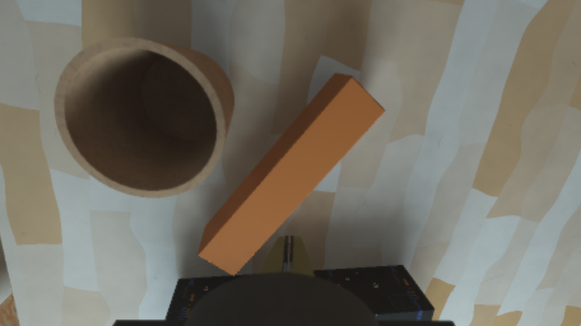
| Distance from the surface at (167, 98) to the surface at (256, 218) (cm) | 10 |
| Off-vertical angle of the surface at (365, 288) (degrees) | 0 |
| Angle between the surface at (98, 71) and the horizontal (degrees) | 90 |
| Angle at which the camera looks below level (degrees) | 71 |
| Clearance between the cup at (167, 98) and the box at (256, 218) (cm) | 4 |
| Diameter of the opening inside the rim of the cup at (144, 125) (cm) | 6 |
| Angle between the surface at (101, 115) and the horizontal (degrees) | 90 |
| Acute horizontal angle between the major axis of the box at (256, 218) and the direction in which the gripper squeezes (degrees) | 48 |
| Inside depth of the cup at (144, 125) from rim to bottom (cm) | 10 |
